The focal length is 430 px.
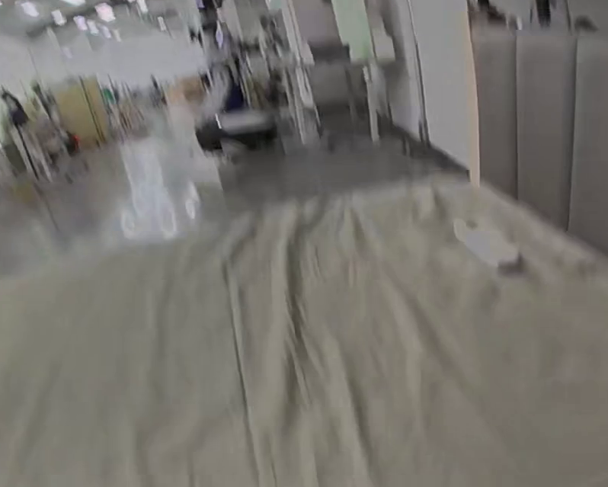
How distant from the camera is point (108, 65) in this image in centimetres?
624.7

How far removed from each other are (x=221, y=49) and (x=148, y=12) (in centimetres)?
370.1

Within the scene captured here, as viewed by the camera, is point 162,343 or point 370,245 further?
point 370,245

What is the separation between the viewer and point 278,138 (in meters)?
4.13

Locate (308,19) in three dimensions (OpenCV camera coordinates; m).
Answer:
(0.238, -2.885, 5.285)

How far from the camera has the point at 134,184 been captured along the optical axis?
3.77 m

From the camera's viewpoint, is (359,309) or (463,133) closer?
(359,309)

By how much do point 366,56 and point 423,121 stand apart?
2.511 feet

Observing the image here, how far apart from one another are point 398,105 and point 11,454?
158.53 inches

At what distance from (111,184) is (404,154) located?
2.72 m

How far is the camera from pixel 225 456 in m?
0.36

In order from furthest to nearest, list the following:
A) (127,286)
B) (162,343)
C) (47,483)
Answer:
1. (127,286)
2. (162,343)
3. (47,483)

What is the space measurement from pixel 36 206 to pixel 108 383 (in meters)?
4.35

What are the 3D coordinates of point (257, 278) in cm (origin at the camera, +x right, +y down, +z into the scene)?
(-7.2, 5.5, 68.4)

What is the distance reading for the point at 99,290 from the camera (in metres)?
0.72

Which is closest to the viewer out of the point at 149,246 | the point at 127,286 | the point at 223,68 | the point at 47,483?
the point at 47,483

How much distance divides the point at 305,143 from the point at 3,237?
2.88 metres

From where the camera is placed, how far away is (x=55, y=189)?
4.59m

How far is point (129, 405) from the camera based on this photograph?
0.43 meters

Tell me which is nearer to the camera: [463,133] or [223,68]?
[463,133]

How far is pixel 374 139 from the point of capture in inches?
151.45

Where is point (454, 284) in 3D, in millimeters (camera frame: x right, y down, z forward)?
(220, 48, 620)

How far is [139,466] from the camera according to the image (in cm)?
35.2
